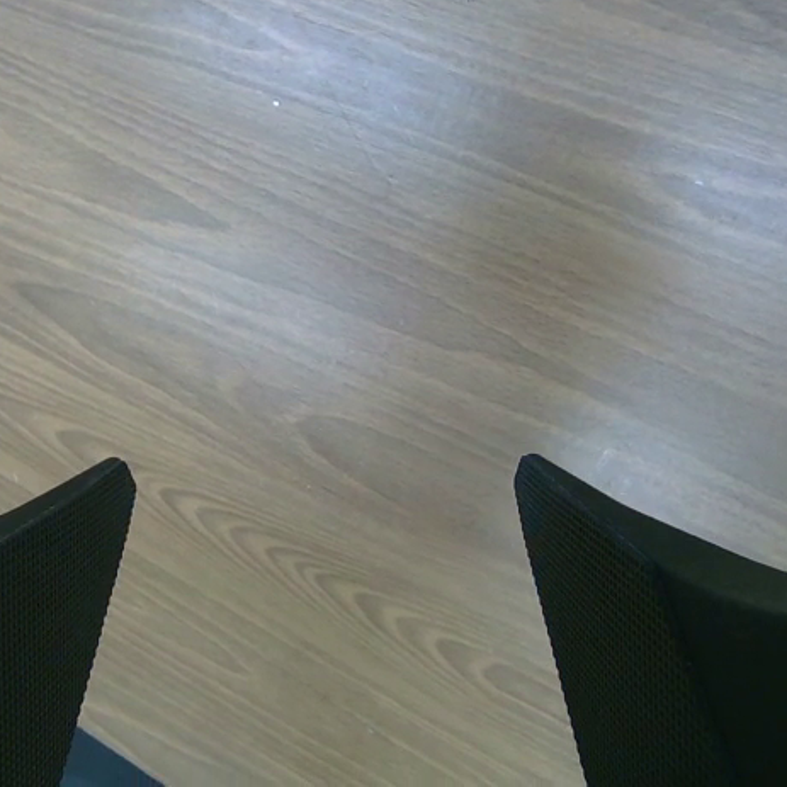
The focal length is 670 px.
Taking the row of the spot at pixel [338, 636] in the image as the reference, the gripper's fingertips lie above it.
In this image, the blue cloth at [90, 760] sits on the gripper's left.
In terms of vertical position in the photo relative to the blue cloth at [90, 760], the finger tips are further up.
